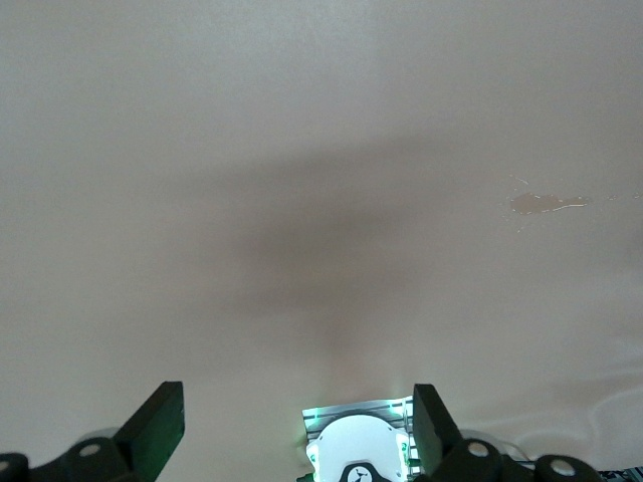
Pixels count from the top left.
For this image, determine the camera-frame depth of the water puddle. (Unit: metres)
0.539 metres
